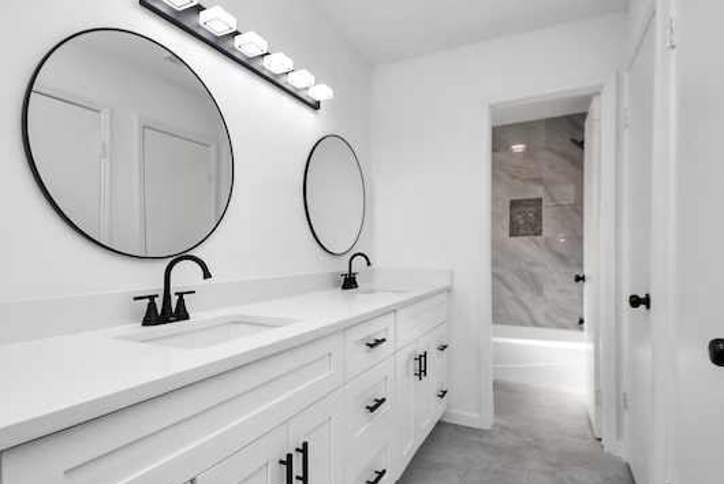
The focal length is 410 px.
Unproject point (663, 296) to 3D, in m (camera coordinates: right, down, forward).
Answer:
(1.05, 0.19, 1.43)

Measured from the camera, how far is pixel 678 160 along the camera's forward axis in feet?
4.39

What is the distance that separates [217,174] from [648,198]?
5.71 ft

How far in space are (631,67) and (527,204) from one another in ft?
7.16

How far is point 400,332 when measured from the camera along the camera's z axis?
184cm

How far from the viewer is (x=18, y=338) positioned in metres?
1.01

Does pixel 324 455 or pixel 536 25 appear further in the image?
pixel 536 25

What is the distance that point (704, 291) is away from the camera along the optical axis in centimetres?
112

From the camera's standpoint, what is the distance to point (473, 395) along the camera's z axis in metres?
2.60

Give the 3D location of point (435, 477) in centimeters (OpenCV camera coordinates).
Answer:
(35, 114, 201)

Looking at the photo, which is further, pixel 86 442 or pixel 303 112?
pixel 303 112

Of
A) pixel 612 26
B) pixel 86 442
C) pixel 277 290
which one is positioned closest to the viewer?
pixel 86 442

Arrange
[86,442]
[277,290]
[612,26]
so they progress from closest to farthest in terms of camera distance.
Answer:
[86,442]
[277,290]
[612,26]

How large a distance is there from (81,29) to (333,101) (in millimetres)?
1461

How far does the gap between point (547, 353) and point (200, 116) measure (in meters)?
3.07

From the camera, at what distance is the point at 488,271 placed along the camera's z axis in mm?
2575

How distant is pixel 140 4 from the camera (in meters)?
1.32

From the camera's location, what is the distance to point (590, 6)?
2.22m

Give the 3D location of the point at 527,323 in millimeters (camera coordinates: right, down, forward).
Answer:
(1654, 810, 4107)

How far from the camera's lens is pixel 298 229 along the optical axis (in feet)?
6.93

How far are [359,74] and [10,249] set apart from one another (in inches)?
90.2

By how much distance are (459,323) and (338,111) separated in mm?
1544

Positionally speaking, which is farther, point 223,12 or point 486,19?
point 486,19
